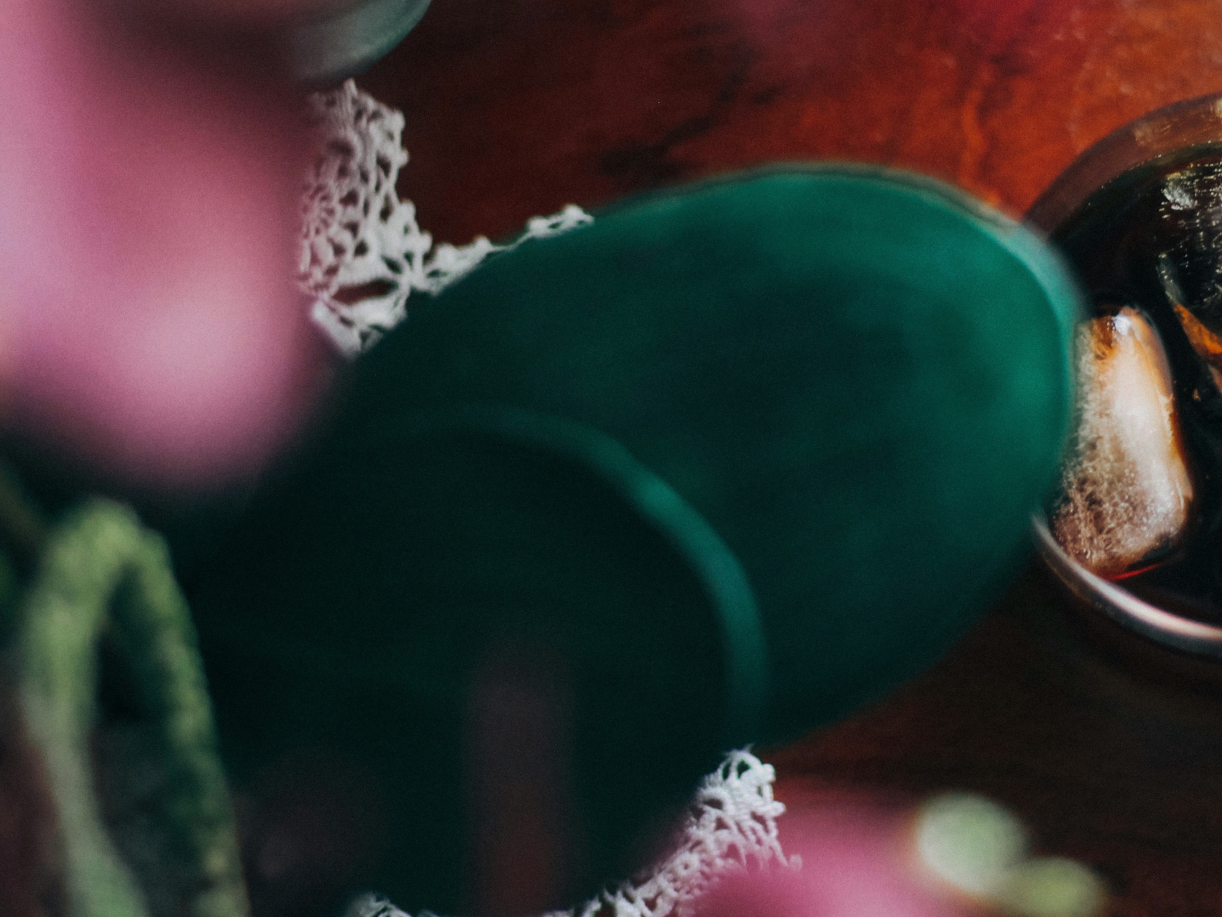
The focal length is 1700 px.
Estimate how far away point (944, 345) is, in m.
0.22
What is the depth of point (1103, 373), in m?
0.27
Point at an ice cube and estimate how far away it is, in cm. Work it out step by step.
Position in the image: (1122, 453)
Endpoints: (1122, 573), (1129, 308)
Size in pixels = √((1129 - 1122)² + (573 - 308)²) = 265 px
Actual size ≈ 4.2 cm
Depth = focal length × actual size / size in pixels = 1700 × 4.2 / 265 = 26.9 cm
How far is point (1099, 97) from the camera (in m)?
0.29
